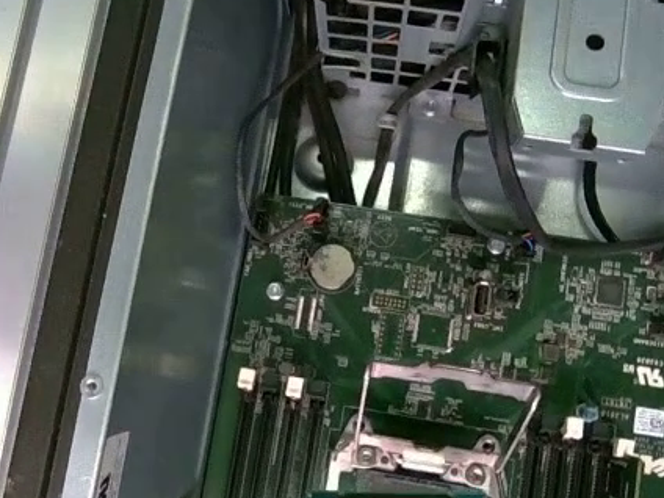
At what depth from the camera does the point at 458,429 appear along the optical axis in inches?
10.33

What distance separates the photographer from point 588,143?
0.631 ft

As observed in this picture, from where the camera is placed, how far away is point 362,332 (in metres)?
0.27

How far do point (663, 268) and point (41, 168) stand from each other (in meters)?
0.30

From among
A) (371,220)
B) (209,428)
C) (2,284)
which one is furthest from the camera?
(2,284)

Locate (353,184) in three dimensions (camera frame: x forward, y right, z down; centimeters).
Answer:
(28.6, 1.0, -2.9)

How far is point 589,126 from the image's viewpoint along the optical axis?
0.633 feet

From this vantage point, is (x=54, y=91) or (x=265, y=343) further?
(x=54, y=91)

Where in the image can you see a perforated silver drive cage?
(633, 43)

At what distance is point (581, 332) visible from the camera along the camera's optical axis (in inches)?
10.70

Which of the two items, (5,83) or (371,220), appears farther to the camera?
(5,83)

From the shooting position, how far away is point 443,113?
29.9 centimetres

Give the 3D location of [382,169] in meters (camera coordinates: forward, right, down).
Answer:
(0.290, 0.023, -0.036)

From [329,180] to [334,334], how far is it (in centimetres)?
6.9

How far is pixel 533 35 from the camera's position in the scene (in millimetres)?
201

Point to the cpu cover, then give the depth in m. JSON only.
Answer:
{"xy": [453, 373], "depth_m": 0.267}

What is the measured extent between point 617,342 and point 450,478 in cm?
9.5

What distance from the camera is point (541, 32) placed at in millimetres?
201

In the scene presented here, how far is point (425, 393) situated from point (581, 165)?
128 mm
